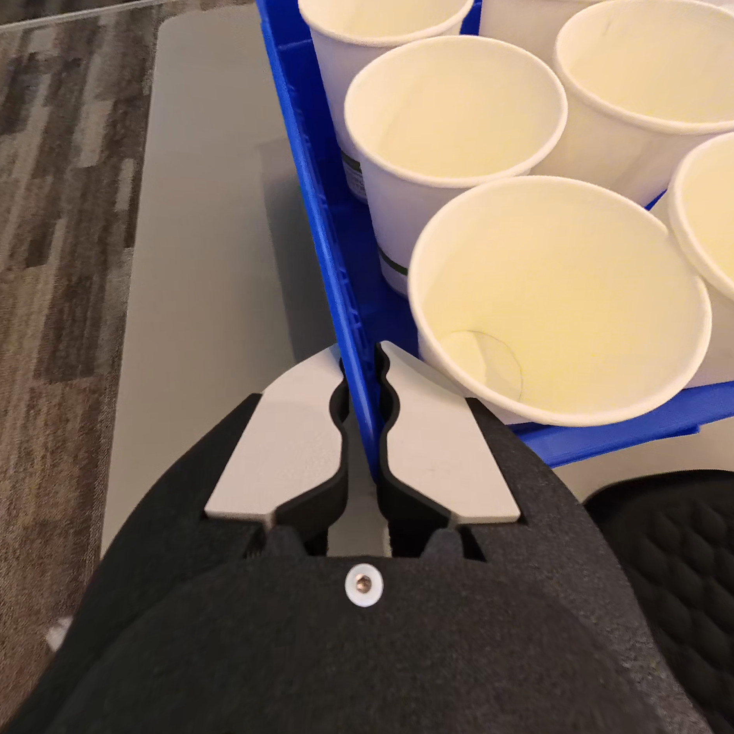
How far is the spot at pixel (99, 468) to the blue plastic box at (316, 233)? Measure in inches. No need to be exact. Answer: 45 in
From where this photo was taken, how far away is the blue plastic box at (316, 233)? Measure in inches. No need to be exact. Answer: 5 in
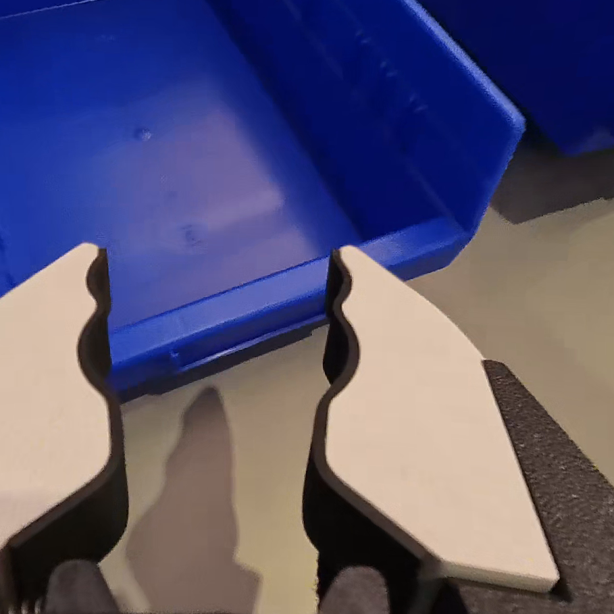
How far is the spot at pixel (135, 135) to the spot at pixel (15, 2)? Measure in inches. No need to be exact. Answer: 5 in
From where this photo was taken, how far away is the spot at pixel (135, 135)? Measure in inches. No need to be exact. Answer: 12 in
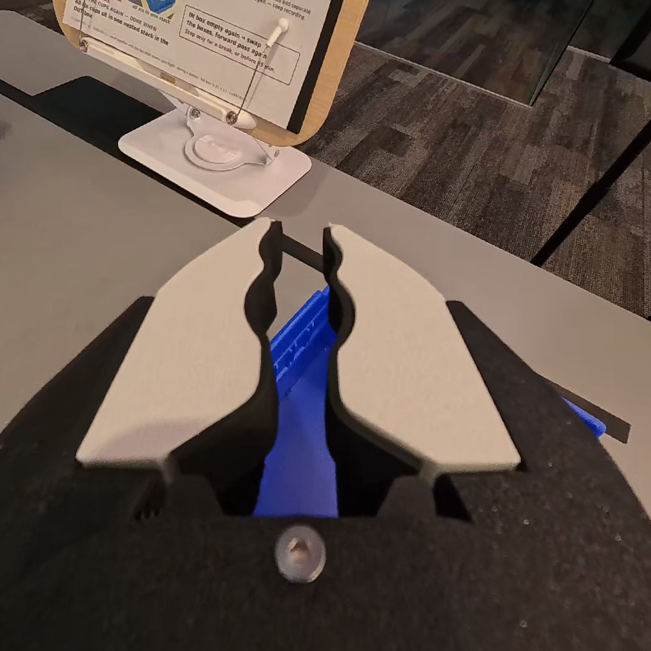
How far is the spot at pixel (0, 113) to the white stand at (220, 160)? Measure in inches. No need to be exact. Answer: 12 in
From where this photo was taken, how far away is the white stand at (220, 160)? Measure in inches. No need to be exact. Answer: 20 in
